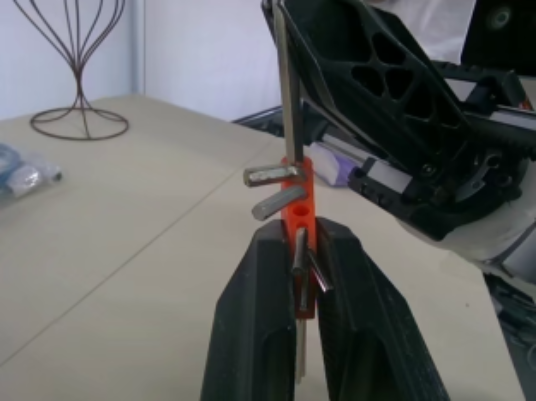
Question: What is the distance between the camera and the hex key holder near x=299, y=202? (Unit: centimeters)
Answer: 8.9 cm.

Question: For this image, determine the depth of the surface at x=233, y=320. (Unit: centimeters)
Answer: 6.2 cm.

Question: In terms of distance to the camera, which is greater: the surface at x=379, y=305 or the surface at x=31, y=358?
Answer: The surface at x=31, y=358.

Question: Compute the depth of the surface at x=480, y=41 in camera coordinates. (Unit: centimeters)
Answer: 11.8 cm.

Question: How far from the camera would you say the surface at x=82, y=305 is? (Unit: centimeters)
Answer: 28.9 cm.

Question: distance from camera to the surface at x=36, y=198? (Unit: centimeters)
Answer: 40.4 cm.

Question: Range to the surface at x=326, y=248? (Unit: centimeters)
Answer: 8.0 cm.

